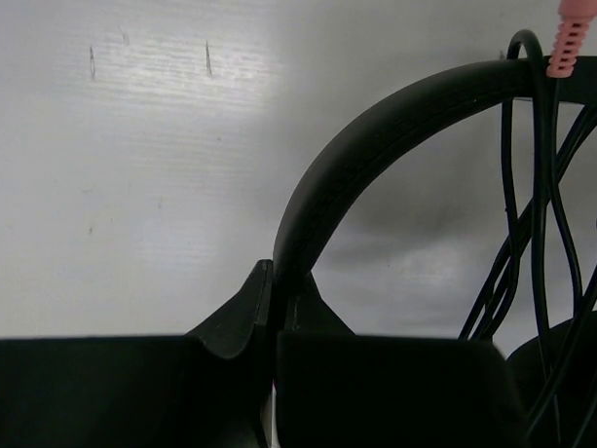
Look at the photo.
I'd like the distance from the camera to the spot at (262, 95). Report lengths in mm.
217

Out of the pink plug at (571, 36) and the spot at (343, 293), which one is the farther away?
spot at (343, 293)

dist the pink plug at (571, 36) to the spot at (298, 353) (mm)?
106

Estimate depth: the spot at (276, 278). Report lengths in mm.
115

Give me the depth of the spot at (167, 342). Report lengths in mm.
37

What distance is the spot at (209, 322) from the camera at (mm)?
89

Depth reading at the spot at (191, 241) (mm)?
252

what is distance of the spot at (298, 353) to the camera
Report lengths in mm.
34

